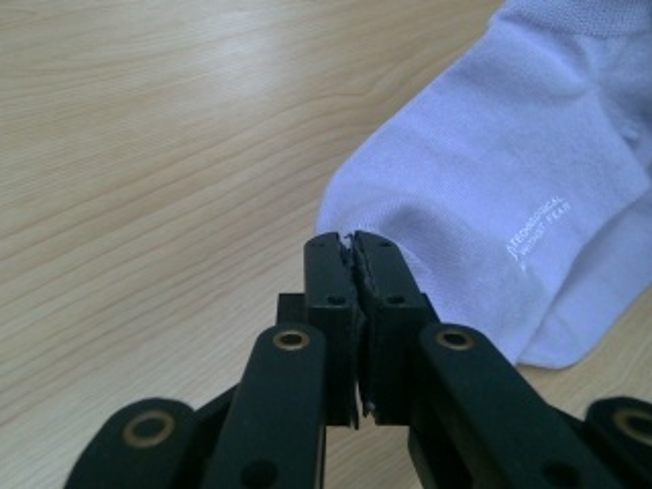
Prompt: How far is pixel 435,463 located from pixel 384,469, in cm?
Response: 10.1 cm.

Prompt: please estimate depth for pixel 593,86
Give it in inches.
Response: 6.3 in.

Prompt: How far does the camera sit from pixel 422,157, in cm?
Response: 14.3 cm.

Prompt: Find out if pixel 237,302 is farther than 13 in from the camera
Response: Nope.

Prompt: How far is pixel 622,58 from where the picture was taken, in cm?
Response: 15.9 cm.

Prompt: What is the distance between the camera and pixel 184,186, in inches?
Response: 8.4 in.

